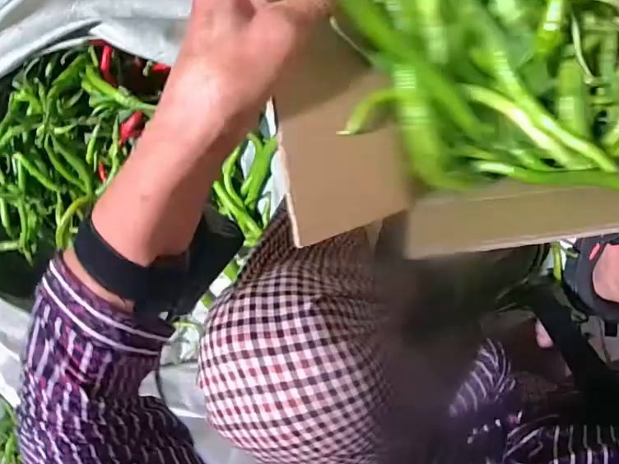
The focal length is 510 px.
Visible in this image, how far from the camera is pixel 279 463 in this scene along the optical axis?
254 millimetres

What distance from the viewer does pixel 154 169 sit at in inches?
9.24

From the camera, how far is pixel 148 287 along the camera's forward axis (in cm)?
26.2

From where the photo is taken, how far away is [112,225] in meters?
0.24

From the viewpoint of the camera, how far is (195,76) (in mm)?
226

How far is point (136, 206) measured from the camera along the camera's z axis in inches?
9.36

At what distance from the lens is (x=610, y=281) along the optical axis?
1.656 ft

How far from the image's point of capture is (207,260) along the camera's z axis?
31.1cm

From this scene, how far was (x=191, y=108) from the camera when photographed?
0.23m
